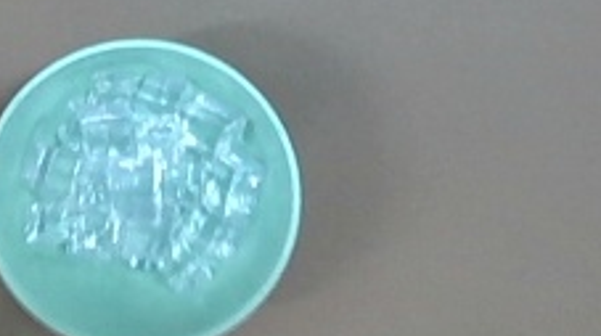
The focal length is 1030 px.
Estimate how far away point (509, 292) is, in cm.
48.5
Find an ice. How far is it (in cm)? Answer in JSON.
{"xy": [138, 189], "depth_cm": 45.4}
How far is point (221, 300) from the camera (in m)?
0.448
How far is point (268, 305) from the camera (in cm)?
48.8
